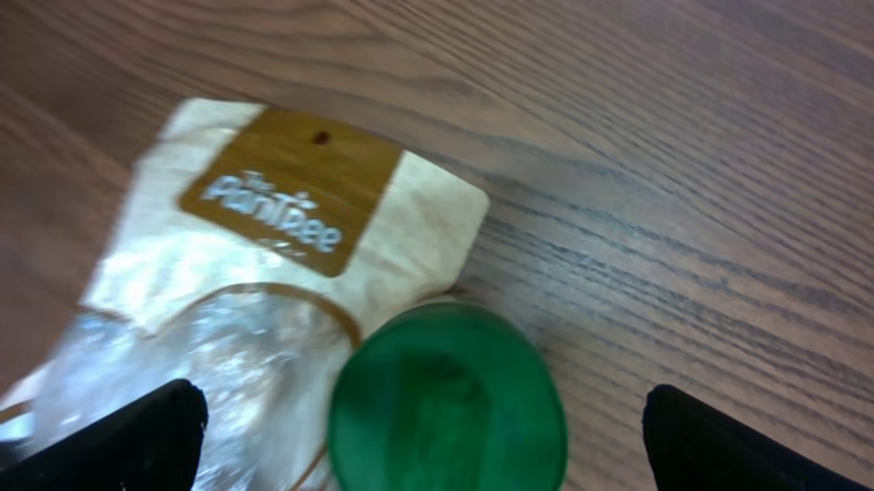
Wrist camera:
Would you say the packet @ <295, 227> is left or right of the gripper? left
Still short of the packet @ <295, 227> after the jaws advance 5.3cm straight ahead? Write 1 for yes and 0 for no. 1
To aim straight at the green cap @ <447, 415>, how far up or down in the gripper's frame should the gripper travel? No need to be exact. down: 2cm
